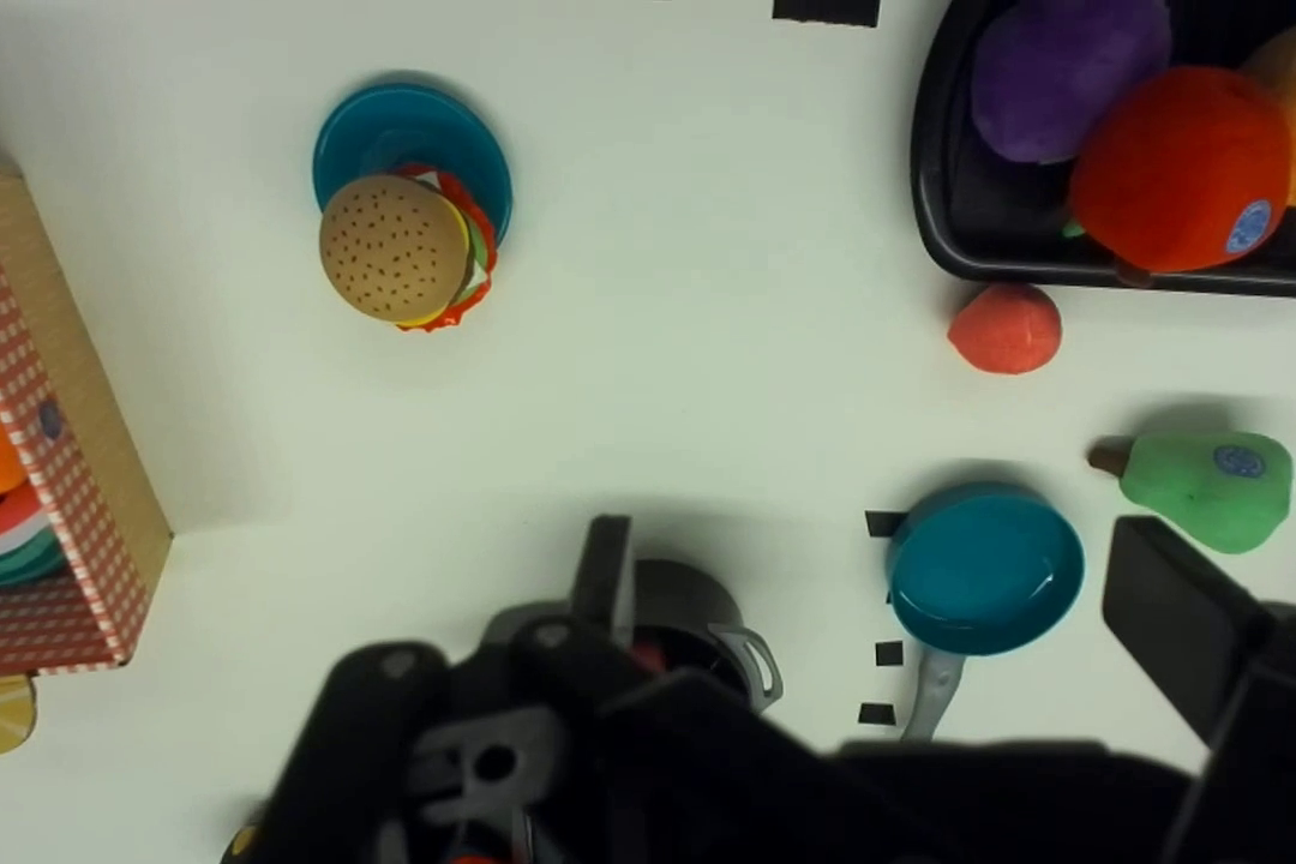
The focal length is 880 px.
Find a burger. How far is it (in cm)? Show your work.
Pixel: (397, 251)
Opposite edges: (319, 247), (496, 247)
Span in pixels = 496 - 319 = 177 px
True span: about 8.2 cm
Depth = focal length * true span / span in pixels = 880 * 8.2 / 177 = 40.8 cm
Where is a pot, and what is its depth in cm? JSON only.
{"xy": [691, 588], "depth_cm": 51.4}
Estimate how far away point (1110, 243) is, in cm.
37.2
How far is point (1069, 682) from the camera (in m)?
0.596
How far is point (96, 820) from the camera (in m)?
0.646
